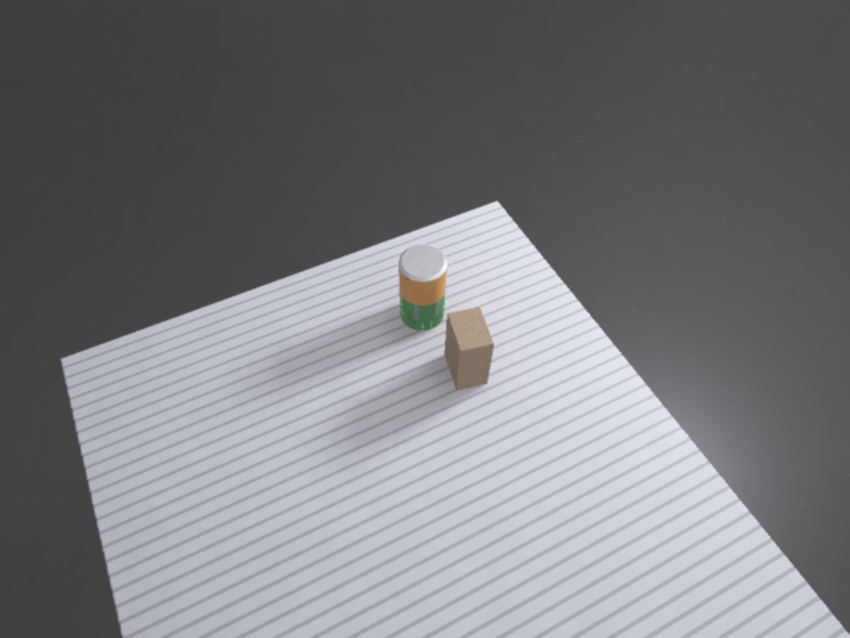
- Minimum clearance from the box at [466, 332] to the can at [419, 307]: 1.8 in
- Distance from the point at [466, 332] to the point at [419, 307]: 4.0 in
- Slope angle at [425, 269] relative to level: 0 deg
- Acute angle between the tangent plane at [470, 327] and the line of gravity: 90 deg
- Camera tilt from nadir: 36 deg
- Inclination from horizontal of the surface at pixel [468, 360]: 90 deg
